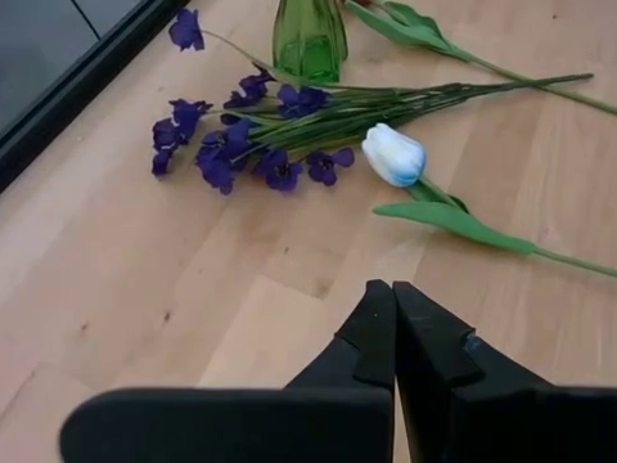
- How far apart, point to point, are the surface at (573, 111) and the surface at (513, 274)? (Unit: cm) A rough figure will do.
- approximately 16 cm
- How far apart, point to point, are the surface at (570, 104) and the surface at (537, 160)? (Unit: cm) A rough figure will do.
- approximately 7 cm
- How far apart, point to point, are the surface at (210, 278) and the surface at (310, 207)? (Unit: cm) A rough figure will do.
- approximately 8 cm
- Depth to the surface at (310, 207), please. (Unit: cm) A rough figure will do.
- approximately 30 cm
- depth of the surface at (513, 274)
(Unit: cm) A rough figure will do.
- approximately 26 cm
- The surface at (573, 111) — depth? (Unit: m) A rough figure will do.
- approximately 0.32 m
